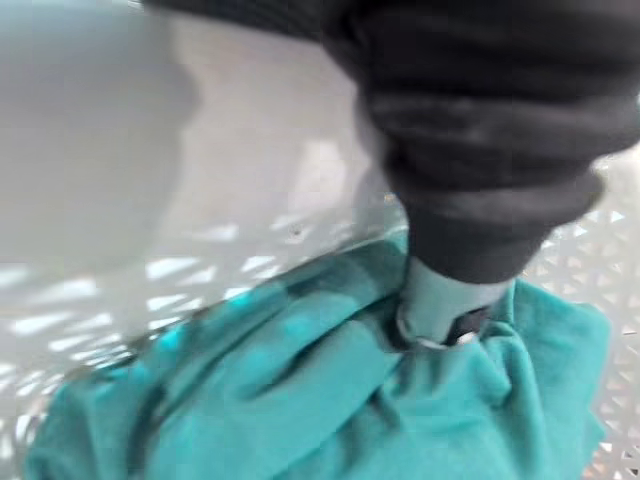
Question: Checking: how far is the teal cloth at pixel 301,400 from my camera right now in inches?
Answer: 3.1 inches

Question: What's the depth to the spot at 621,30 in inches?
Answer: 1.7 inches

Question: Estimate the distance that separates the teal cloth at pixel 301,400 and the spot at 27,399. (Unit: inches)
Answer: 2.7 inches

Question: Not the pixel distance, the real one: how far is the spot at 621,30 from the spot at 62,314 in inches?
Answer: 4.4 inches

Question: i need the depth for the spot at 158,310
(Unit: inches)
Answer: 3.1 inches

Question: Find the distance between the spot at 62,314 and the camera. (Unit: inches)
Answer: 2.6 inches

Question: Give me the depth of the spot at 27,399. (Unit: inches)
Answer: 2.9 inches

Question: Estimate the distance that separates the spot at 212,206 and the spot at 155,308. (Unit: inches)
Answer: 1.4 inches

